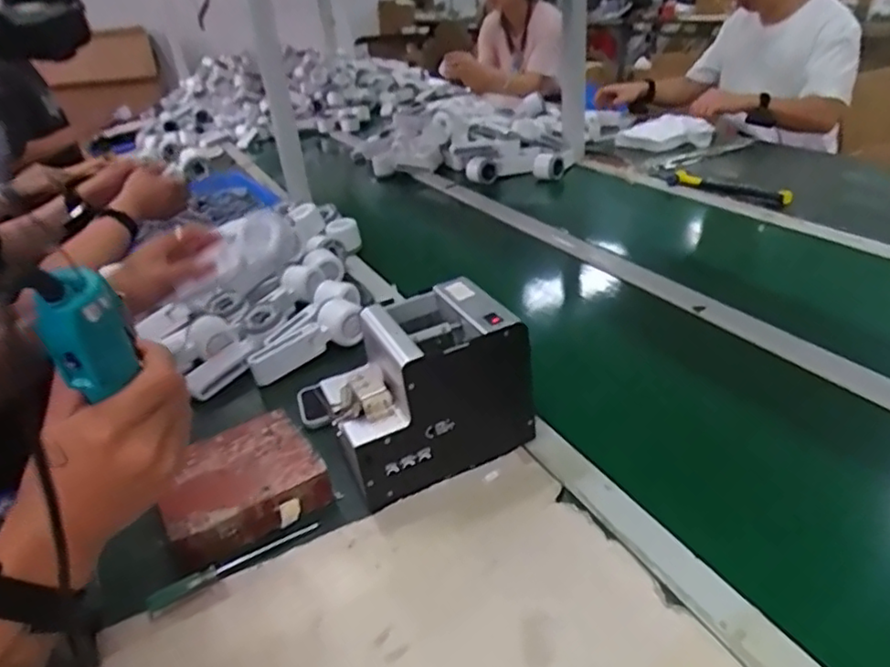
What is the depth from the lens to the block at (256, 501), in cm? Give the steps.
Edges: (166, 535), (323, 459)
Actual size parallel to the image plane ≈ 17.1 cm
Apparent size = √((323 - 166)² + (535 - 459)²) = 174 px
Focal length ≈ 640 px
Depth = focal length · actual size / apparent size = 640 · 17.1 / 174 = 62.9 cm
